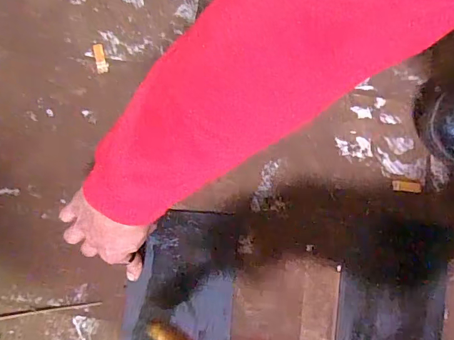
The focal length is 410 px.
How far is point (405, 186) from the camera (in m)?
0.482
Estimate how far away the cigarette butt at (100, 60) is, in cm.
51.2
